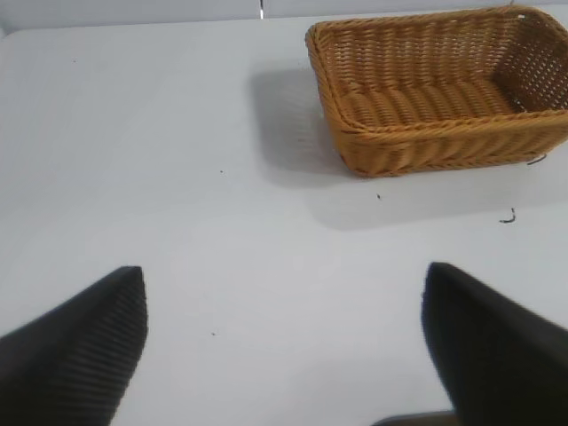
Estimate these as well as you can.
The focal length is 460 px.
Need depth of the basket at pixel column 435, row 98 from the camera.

497mm.

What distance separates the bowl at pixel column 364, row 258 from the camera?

Bowl not found.

